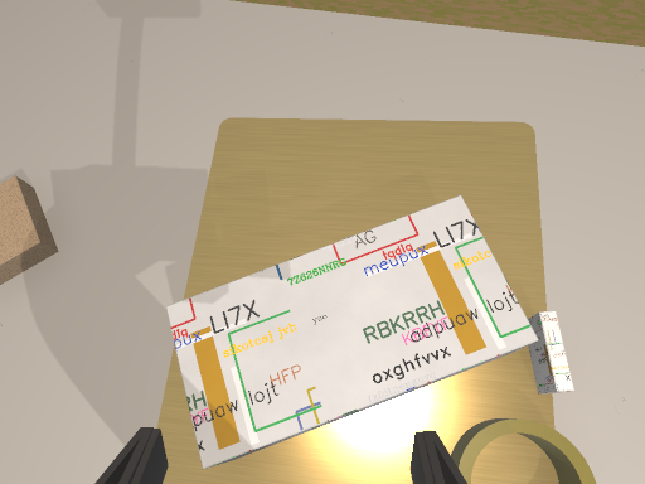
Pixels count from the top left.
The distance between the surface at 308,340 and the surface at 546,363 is 18.8 cm.
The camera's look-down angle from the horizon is 68 degrees.
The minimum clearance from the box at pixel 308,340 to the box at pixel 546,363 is 1.5 cm.
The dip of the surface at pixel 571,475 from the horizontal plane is 89 degrees.
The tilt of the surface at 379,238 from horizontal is 0 degrees.
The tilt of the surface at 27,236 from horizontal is 0 degrees.
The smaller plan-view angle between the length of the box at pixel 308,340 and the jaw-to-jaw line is 20 degrees.
